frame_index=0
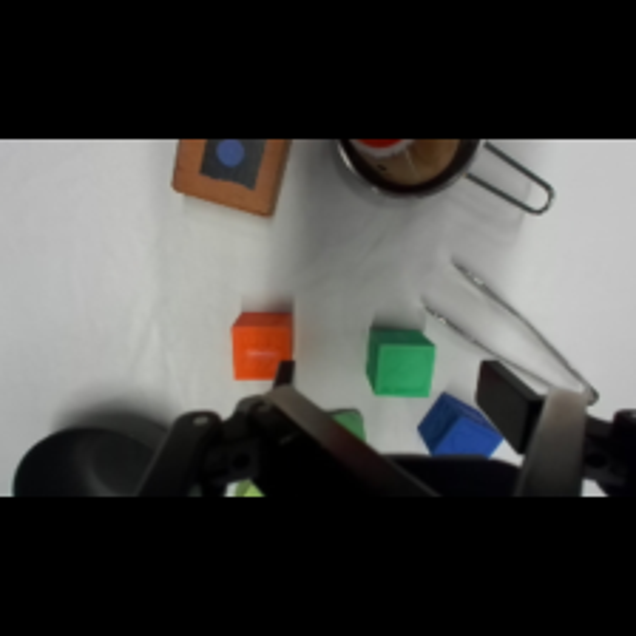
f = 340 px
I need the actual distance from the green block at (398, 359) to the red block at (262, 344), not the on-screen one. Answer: roughly 134 mm
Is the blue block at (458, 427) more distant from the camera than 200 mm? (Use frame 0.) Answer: Yep
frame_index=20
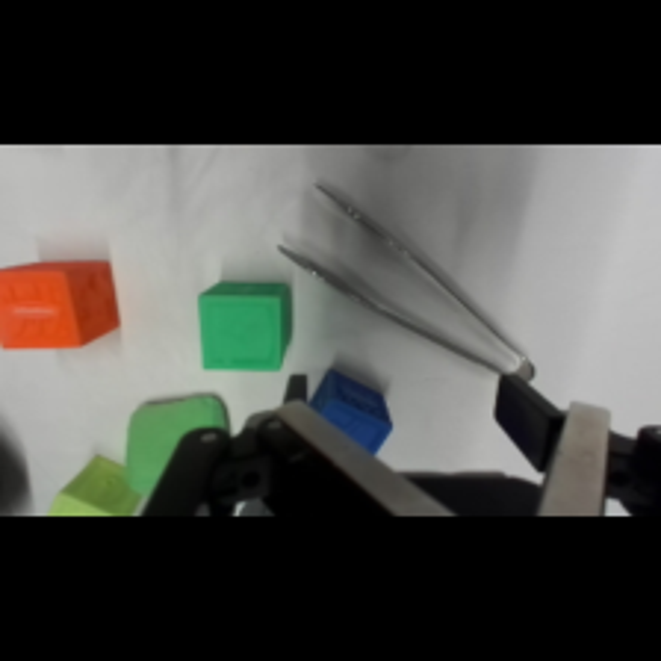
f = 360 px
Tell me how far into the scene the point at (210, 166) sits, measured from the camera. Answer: The camera is 268 mm from the point at (210, 166).
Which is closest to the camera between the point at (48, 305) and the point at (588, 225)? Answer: That would be the point at (48, 305).
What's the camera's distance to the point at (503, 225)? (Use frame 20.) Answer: About 284 mm.
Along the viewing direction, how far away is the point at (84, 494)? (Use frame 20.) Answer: Around 303 mm.
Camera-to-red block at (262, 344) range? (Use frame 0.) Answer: 331 mm, roughly.
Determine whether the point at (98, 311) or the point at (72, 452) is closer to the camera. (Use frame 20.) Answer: The closer one is the point at (98, 311).
